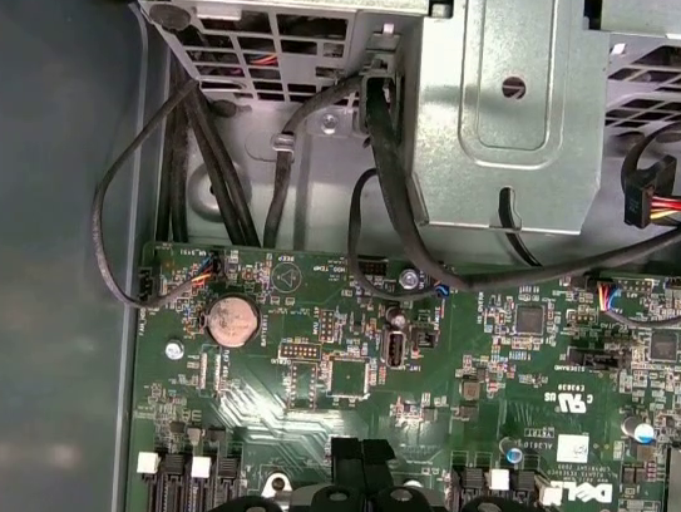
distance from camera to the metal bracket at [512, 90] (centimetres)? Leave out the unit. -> 12.6
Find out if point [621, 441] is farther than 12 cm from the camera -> yes
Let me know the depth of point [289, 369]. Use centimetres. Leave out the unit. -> 20.5
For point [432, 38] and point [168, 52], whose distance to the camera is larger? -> point [168, 52]
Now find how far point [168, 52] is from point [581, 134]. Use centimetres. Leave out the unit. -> 16.5
